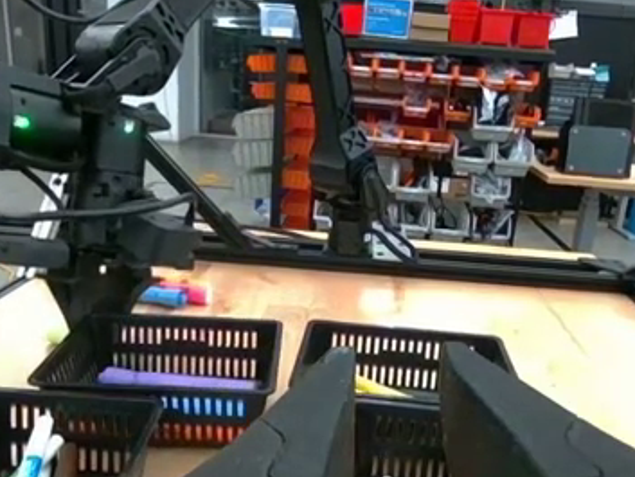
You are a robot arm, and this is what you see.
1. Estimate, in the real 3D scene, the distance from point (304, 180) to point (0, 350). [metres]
2.030 m
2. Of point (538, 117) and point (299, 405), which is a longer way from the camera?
point (538, 117)
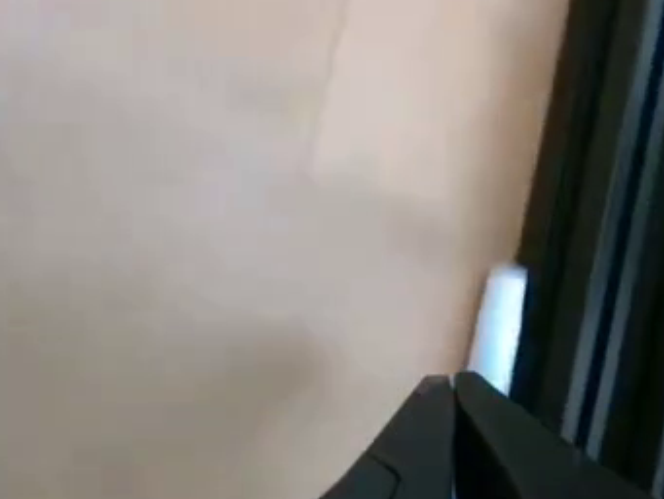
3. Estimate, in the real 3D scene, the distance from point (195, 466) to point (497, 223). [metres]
0.094 m
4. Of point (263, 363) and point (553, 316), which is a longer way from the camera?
point (553, 316)
